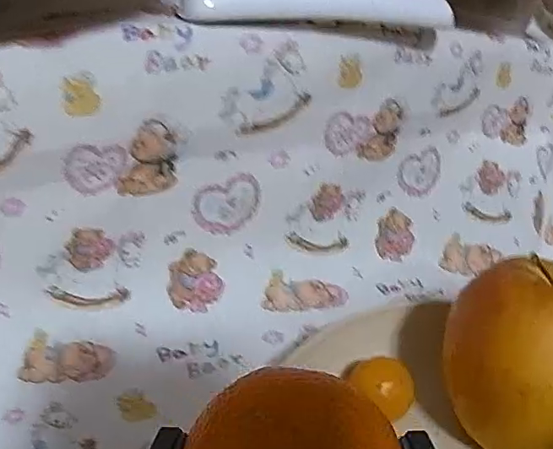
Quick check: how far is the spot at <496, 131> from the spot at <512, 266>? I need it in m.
0.190 m.
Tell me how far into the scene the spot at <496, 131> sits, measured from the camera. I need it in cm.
34.2 cm.
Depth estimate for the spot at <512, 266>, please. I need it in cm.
18.3 cm.
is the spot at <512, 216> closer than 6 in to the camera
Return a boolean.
False
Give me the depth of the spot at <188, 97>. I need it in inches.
8.8 in.
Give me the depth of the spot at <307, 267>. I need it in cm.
29.8 cm.
